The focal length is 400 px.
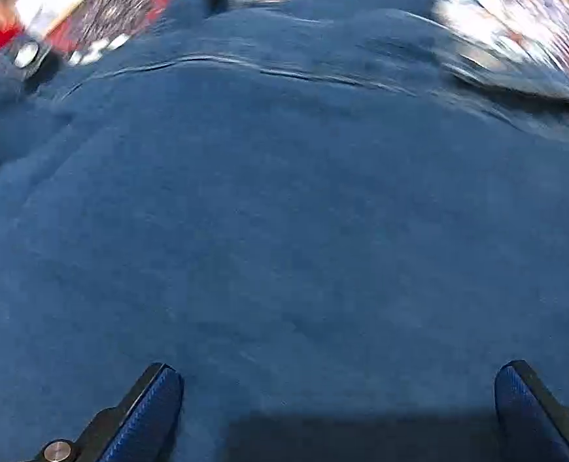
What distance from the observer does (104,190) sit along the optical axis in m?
0.157

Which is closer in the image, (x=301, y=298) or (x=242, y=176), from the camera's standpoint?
(x=301, y=298)

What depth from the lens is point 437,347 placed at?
4.37 inches

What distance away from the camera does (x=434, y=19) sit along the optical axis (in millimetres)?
162

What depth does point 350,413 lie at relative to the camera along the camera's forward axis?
0.105 m

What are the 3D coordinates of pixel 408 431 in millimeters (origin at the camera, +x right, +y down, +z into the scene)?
(34, 57, 100)

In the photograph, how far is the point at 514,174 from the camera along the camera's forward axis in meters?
0.135

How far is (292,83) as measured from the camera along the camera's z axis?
16.4cm

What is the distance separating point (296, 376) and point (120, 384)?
2.33 inches

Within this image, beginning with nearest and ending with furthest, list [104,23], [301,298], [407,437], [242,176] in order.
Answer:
1. [407,437]
2. [301,298]
3. [242,176]
4. [104,23]

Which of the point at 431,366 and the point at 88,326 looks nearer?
the point at 431,366

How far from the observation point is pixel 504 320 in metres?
0.112

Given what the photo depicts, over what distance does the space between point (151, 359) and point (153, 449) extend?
0.116 ft

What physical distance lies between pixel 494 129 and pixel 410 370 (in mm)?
103

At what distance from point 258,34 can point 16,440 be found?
20.3 centimetres

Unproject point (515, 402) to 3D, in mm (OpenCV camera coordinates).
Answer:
(61, 46, 88)

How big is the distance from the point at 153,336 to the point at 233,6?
20.2 centimetres

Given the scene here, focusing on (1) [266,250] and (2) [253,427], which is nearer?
(2) [253,427]

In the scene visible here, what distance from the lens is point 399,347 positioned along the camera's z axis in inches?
4.45

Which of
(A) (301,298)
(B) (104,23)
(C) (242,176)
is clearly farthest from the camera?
(B) (104,23)

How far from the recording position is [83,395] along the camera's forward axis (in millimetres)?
118

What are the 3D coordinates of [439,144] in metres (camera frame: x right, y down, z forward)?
(0.059, -0.034, 0.144)

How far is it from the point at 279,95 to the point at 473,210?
9.0cm
